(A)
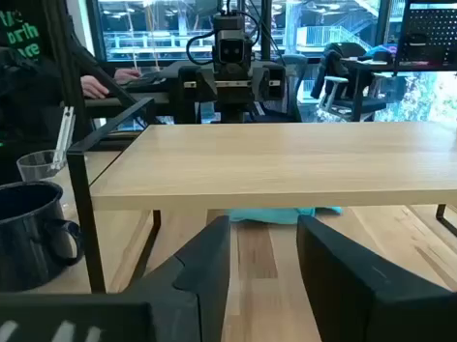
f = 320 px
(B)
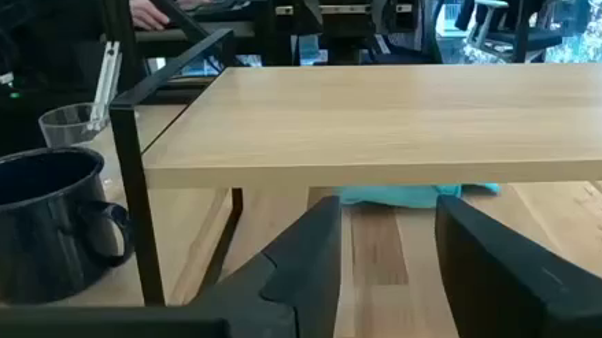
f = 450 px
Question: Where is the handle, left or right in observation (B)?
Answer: Left

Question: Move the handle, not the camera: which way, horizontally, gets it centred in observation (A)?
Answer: Right

